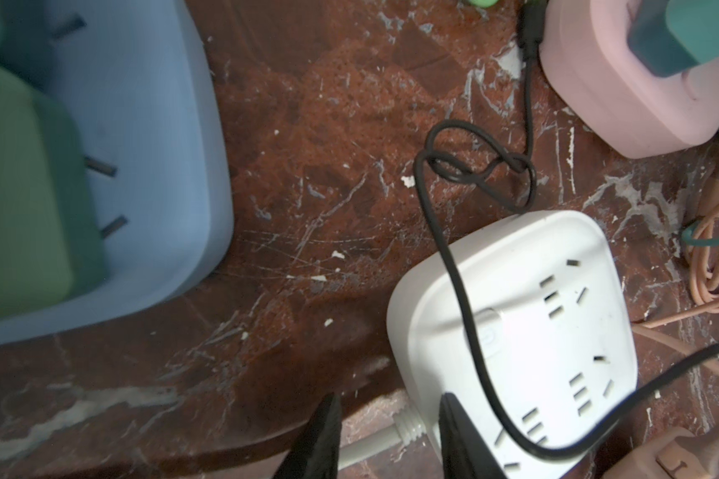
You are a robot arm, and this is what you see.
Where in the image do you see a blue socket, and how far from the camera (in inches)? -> (142, 152), 2.7 inches
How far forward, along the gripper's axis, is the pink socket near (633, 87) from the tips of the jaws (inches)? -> 2.8
